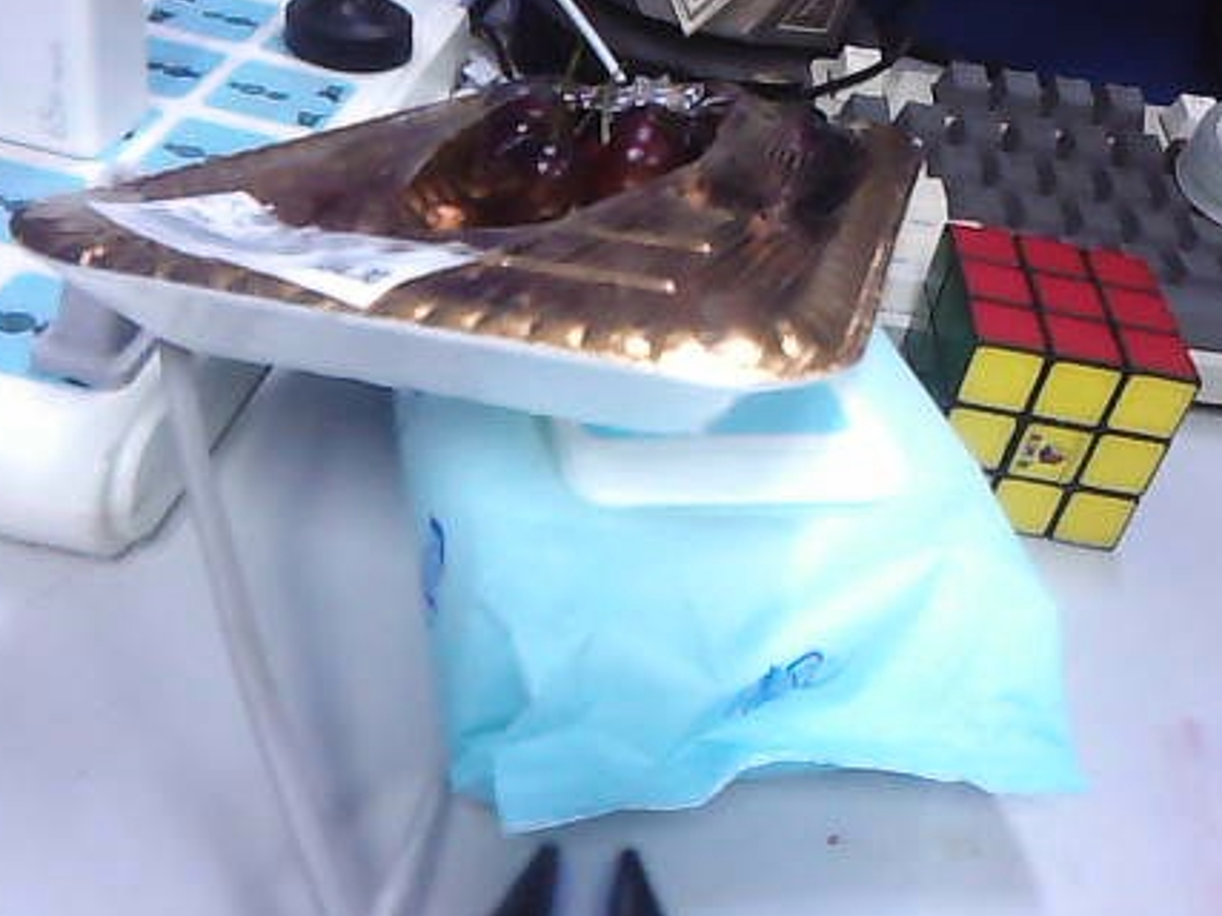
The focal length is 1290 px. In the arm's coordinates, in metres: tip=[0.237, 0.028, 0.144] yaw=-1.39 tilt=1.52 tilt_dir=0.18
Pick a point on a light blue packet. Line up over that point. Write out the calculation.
Light blue packet: at (734, 636)
Spot straight below the gripper: below the picture
Error right in the picture ≈ 0.026 m
Error up in the picture ≈ 0.107 m
Picture right, in the arm's axes = (cos(yaw), sin(yaw)) = (cos(-1.39), sin(-1.39)) = (0.180, -0.984)
Picture up, in the arm's axes = (-sin(yaw), cos(yaw)) = (0.984, 0.180)
Move = error right × picture right + error up × picture up = 0.026 × (0.180, -0.984) + 0.107 × (0.984, 0.180) = (0.110, -0.006) m
Goal = tip + move = (0.237, 0.028) + (0.110, -0.006) = (0.347, 0.022) m
Distance to move = √(0.110² + (-0.006)²) = 0.110 m
Lined up to begin with (within 0.02 m)? 0.110 ≥ 0.02, so no
